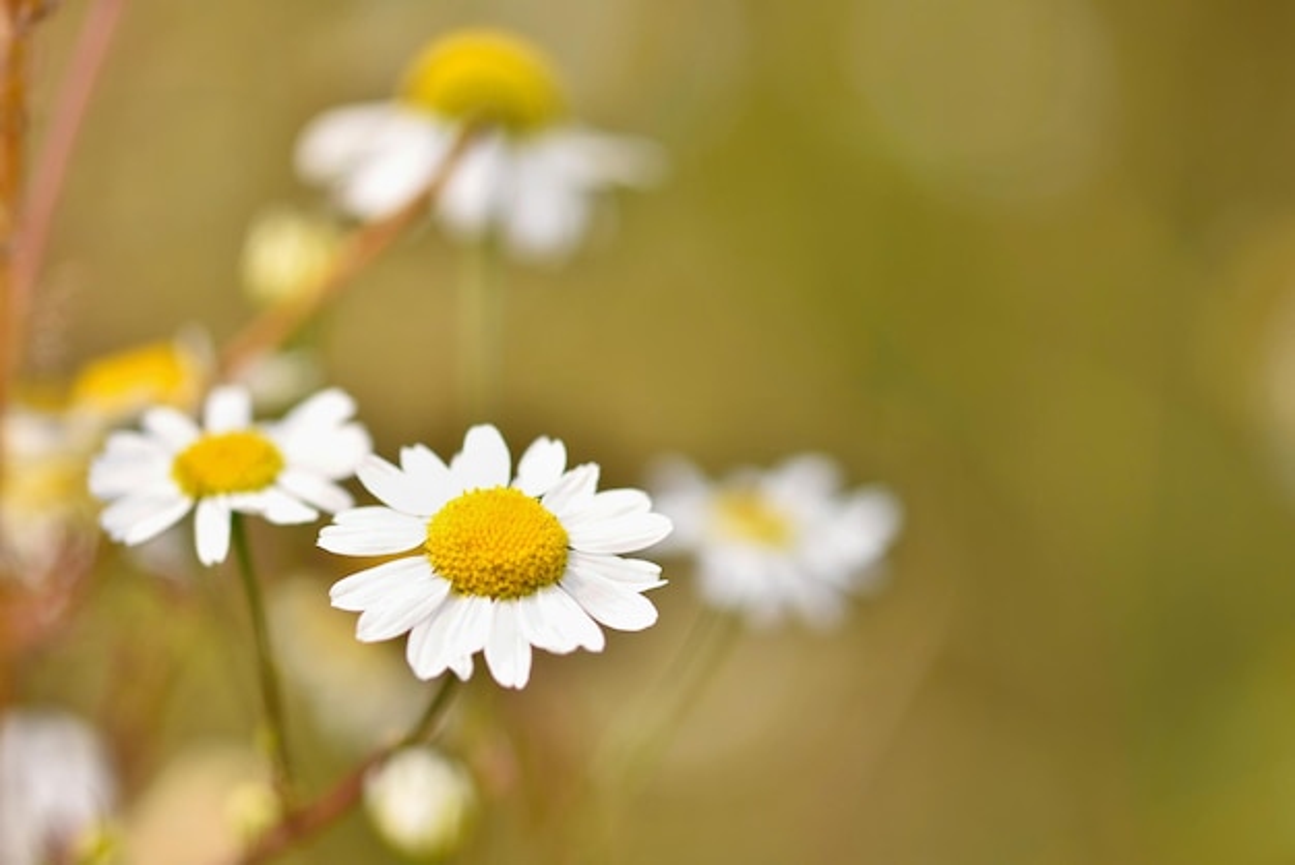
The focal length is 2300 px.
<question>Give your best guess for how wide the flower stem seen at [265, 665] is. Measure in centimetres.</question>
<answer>0.1 cm</answer>
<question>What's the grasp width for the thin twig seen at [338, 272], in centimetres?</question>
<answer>0.2 cm</answer>
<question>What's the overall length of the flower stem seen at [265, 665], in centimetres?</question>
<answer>1.8 cm</answer>
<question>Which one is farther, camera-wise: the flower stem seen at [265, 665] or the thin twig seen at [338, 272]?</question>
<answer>the thin twig</answer>
